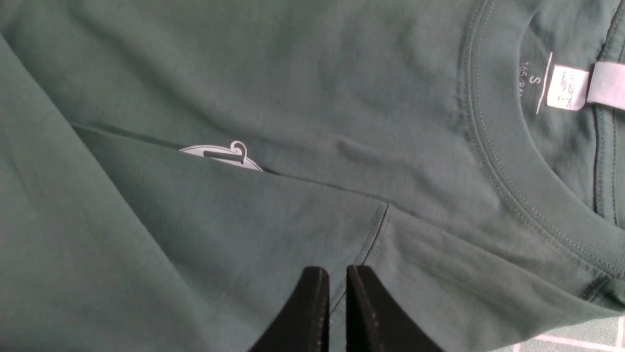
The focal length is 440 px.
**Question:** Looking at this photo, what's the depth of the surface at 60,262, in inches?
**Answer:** 9.3 in

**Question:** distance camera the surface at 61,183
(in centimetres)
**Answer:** 24.2 cm

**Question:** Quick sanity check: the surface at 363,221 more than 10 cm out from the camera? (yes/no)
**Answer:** Yes

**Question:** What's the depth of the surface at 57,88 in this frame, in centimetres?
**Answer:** 24.8 cm

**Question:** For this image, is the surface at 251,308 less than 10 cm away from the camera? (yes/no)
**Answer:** No

